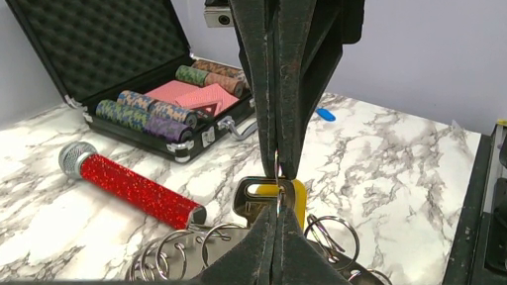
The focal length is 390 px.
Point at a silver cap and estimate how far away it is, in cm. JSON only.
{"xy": [73, 153], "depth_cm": 51.3}
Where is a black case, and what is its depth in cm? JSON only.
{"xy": [100, 25], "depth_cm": 67.0}
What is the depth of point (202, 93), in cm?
71.3
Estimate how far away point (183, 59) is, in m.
0.810
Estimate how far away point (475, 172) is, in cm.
61.6
